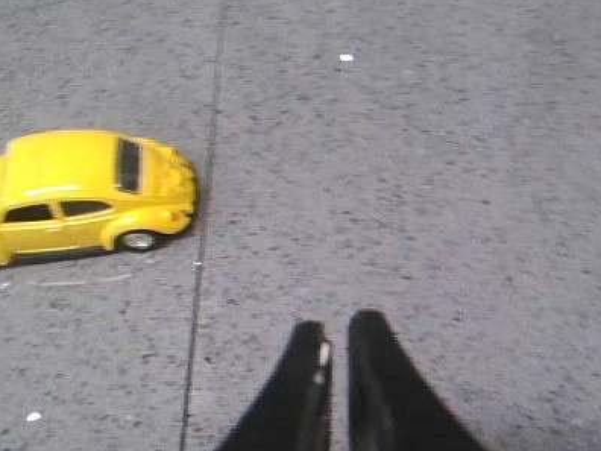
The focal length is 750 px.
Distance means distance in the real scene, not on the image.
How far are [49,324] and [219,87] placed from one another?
0.132m

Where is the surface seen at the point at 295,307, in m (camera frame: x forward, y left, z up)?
(0.292, 0.002, -0.031)

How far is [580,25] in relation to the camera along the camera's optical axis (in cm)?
35.7

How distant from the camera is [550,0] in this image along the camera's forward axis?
36.7 cm

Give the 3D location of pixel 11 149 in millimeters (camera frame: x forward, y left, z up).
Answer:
(300, 114, 30)

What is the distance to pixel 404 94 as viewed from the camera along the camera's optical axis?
1.123ft

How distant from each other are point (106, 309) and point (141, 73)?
0.125 metres

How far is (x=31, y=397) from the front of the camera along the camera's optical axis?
283 mm

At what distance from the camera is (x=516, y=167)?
1.036 ft

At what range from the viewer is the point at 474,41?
1.171 ft

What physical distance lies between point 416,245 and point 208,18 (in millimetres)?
168

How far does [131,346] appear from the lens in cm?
28.9

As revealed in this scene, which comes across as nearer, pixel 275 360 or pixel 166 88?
pixel 275 360

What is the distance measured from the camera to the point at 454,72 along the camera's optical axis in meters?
0.348

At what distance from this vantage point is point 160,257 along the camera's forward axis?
1.016ft

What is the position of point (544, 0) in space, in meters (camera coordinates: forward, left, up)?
(0.367, -0.123, 0.113)

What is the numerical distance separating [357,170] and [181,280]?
0.287ft

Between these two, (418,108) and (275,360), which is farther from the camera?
(418,108)

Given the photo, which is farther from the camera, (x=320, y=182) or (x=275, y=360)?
(x=320, y=182)

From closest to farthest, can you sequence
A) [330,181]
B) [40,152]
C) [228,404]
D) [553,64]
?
[228,404] → [40,152] → [330,181] → [553,64]

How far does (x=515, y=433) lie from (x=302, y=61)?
0.195m

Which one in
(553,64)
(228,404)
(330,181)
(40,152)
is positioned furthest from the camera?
(553,64)

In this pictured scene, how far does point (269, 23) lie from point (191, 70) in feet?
0.157
